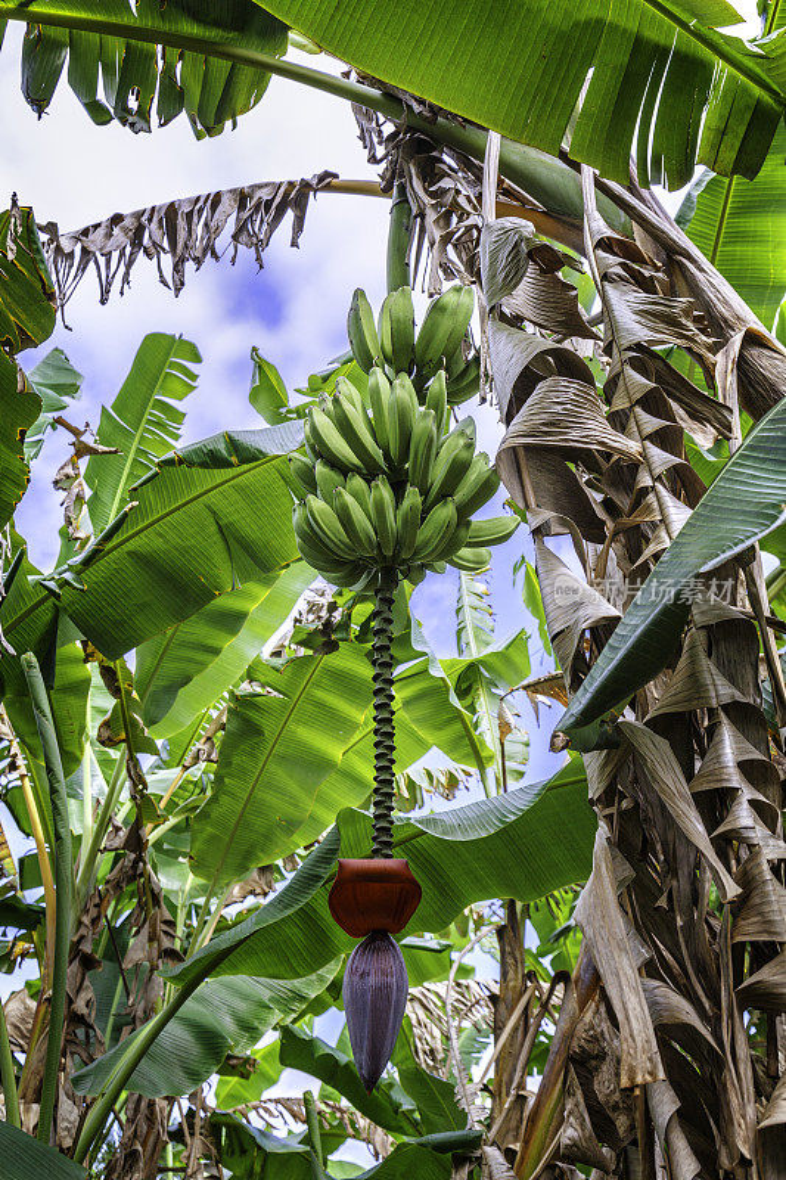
1. What's the camera depth reading for the banana bunch seen at (391, 481) (cm)?
249 cm
2. What's the real length of the young banana fruit seen at (443, 329), longest dimension (cm)?
20 cm
3. teleop here, will the banana bunch seen at (391, 481) fit between the pads at 60 cm open? Answer yes or no.
Yes
4. Tell me the width of the dried hanging frond seen at (177, 233) in the real world. Use cm.
23 cm
5. The green banana leaf seen at (441, 863) and the dried hanging frond seen at (177, 233): which one is nearer to the camera?
The green banana leaf
6. Measure longest side of the banana bunch seen at (391, 481). Use cm.
51 cm
